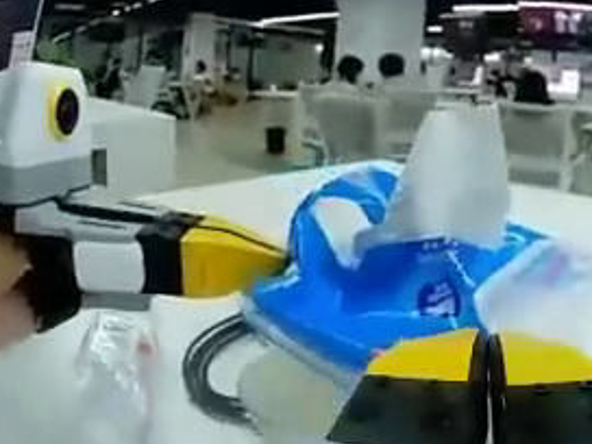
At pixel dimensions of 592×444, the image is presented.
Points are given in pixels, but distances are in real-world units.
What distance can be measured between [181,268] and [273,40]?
5.14 meters

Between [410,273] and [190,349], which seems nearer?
[410,273]

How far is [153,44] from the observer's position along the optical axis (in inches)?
223.80

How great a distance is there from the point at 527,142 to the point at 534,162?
125mm

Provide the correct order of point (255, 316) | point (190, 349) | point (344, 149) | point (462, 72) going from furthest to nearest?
point (462, 72) → point (344, 149) → point (190, 349) → point (255, 316)

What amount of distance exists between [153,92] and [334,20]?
2560 mm

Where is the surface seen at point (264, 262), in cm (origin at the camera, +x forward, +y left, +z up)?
(20.6, 1.5, -1.8)

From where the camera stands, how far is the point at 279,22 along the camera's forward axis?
4.87m

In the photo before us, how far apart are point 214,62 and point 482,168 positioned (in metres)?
5.48

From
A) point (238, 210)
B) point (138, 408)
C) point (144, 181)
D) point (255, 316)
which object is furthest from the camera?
point (144, 181)

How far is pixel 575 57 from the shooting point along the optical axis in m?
2.91

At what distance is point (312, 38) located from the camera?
4727mm

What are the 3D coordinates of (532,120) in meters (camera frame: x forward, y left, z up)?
(2.316, -1.323, 0.562)

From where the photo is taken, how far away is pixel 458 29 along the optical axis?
3.69 m

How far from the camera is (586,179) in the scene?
247.1 centimetres

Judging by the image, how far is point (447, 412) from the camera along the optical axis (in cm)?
7.6

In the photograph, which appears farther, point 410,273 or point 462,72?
point 462,72

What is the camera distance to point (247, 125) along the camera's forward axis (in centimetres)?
517.9

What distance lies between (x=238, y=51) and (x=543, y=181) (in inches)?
151.95

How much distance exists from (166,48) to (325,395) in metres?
6.04

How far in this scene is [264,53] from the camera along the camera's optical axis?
499.2cm

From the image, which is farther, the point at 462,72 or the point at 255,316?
the point at 462,72

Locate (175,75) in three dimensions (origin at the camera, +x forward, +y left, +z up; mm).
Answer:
(5424, 1590, 1662)
